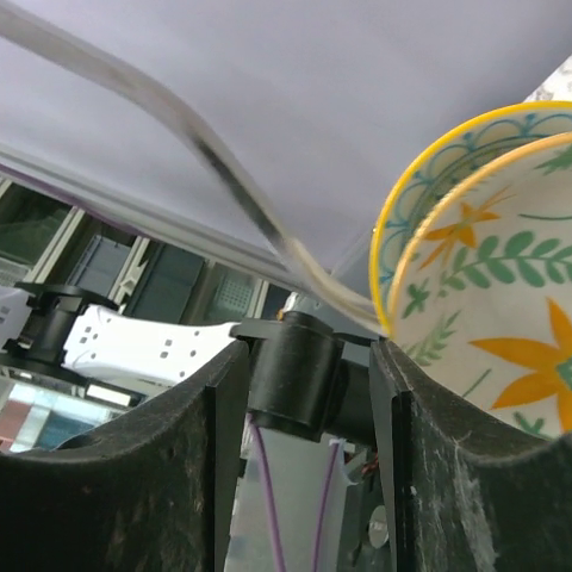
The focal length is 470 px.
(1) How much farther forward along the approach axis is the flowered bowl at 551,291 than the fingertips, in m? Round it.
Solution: about 0.04 meters
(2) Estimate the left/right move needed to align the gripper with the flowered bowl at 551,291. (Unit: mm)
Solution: 96 millimeters to the right
